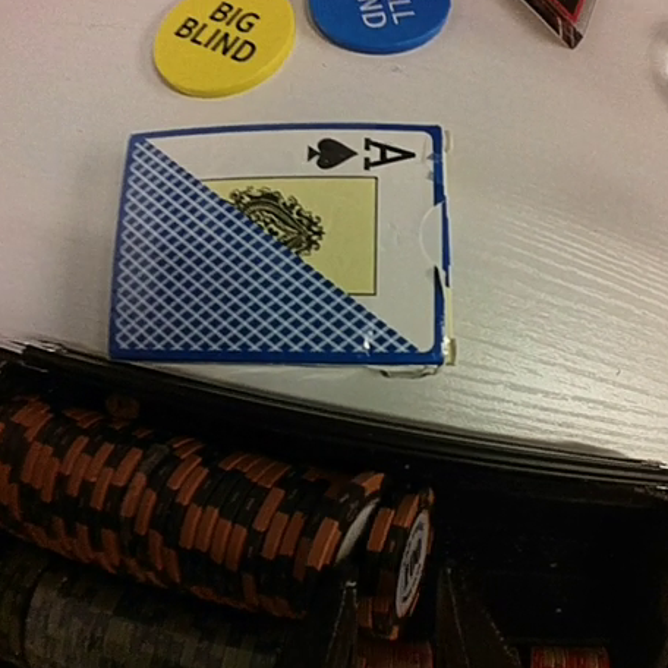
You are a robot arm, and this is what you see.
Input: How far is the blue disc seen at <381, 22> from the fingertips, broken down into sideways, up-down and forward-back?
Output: 1 cm left, 12 cm up and 11 cm forward from the fingertips.
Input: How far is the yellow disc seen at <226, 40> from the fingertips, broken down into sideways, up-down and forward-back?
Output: 6 cm left, 12 cm up and 11 cm forward from the fingertips.
